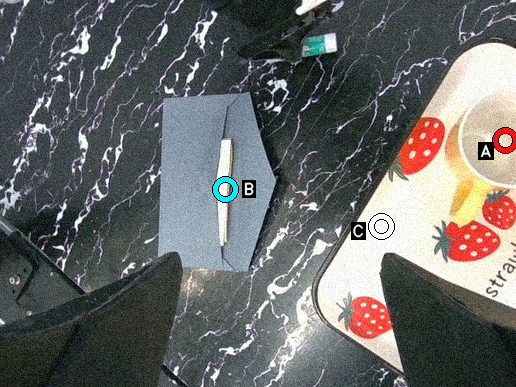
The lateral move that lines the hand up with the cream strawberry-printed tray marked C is 4.3 in to the right.
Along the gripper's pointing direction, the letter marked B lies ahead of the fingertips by 8.5 in.
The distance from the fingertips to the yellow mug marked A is 12.0 in.
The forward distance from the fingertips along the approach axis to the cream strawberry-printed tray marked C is 6.1 in.
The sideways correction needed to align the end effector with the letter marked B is 2.8 in to the left.
